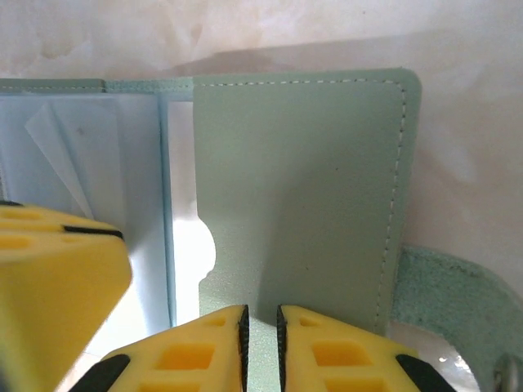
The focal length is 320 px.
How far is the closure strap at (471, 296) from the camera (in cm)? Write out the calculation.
Physical span ≈ 1.9 cm
Edges: (441, 336), (491, 273)
Apparent span = √((491 − 441)² + (336 − 273)²) = 80 px
Distance from the camera = focal length × physical span ÷ apparent span = 320 × 1.9 ÷ 80 = 7.6 cm
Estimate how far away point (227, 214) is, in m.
0.086
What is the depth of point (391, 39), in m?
0.074
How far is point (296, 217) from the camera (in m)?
0.078
